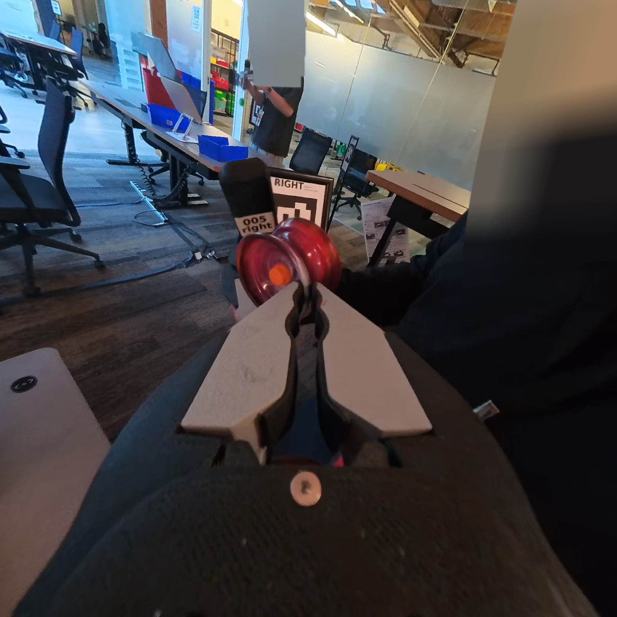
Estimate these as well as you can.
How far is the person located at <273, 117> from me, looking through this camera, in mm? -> 1999 mm.
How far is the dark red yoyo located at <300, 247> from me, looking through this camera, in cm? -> 14.1 cm.
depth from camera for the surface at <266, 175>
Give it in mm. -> 229 mm.
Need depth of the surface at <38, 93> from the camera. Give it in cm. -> 444.7 cm.
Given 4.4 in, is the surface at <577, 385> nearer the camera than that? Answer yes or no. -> No.
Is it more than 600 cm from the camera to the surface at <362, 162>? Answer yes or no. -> No.
